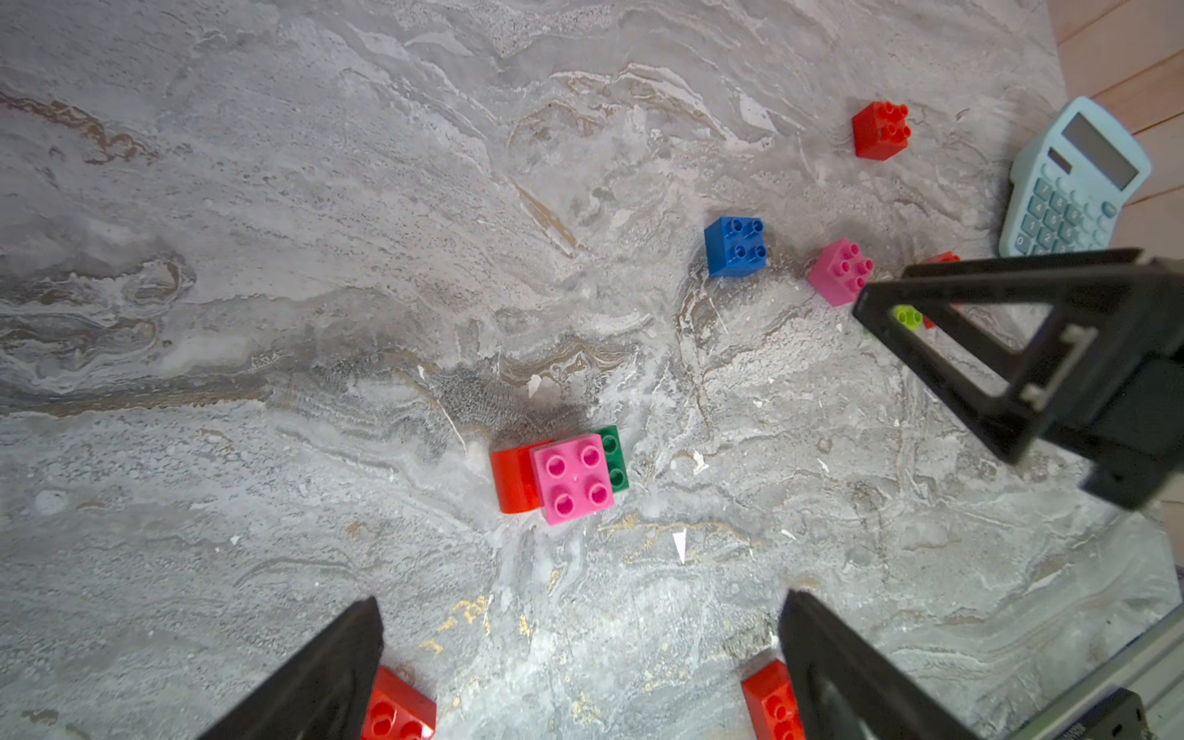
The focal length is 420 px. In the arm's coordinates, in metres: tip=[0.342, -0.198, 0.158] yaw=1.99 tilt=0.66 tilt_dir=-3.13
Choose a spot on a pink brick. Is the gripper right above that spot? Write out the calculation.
Pink brick: pixel (569, 464)
Where the gripper would land: (506, 513)
Gap right in the picture ≈ 0.021 m
Gap up in the picture ≈ 0.027 m
Picture right, in the arm's axes = (cos(yaw), sin(yaw)) = (cos(1.99), sin(1.99)) = (-0.407, 0.913)
Picture up, in the arm's axes = (-sin(yaw), cos(yaw)) = (-0.913, -0.407)
Move = gap right * picture right + gap up * picture up = 0.021 * (-0.407, 0.913) + 0.027 * (-0.913, -0.407) = (-0.033, 0.008) m
Target = tip + move = (0.342, -0.198) + (-0.033, 0.008) = (0.309, -0.190) m
Length of the move = sqrt((-0.033)^2 + 0.008^2) = 0.034 m
Lined up (within 0.02 m)? 0.034 >= 0.02, so no
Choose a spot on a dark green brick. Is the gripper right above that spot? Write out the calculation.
Dark green brick: pixel (618, 458)
Where the gripper would land: (506, 513)
Gap right in the picture ≈ 0.053 m
Gap up in the picture ≈ 0.027 m
Picture right, in the arm's axes = (cos(yaw), sin(yaw)) = (cos(1.99), sin(1.99)) = (-0.407, 0.913)
Picture up, in the arm's axes = (-sin(yaw), cos(yaw)) = (-0.913, -0.407)
Move = gap right * picture right + gap up * picture up = 0.053 * (-0.407, 0.913) + 0.027 * (-0.913, -0.407) = (-0.046, 0.037) m
Target = tip + move = (0.342, -0.198) + (-0.046, 0.037) = (0.296, -0.161) m
Length of the move = sqrt((-0.046)^2 + 0.037^2) = 0.059 m
Lined up (within 0.02 m)? 0.059 >= 0.02, so no
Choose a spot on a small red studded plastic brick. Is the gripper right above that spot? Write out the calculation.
Small red studded plastic brick: pixel (882, 129)
Where the gripper would land: (506, 513)
Gap right in the picture ≈ 0.273 m
Gap up in the picture ≈ 0.253 m
Picture right, in the arm's axes = (cos(yaw), sin(yaw)) = (cos(1.99), sin(1.99)) = (-0.407, 0.913)
Picture up, in the arm's axes = (-sin(yaw), cos(yaw)) = (-0.913, -0.407)
Move = gap right * picture right + gap up * picture up = 0.273 * (-0.407, 0.913) + 0.253 * (-0.913, -0.407) = (-0.342, 0.146) m
Target = tip + move = (0.342, -0.198) + (-0.342, 0.146) = (0.000, -0.052) m
Length of the move = sqrt((-0.342)^2 + 0.146^2) = 0.372 m
Lined up (within 0.02 m)? 0.372 >= 0.02, so no
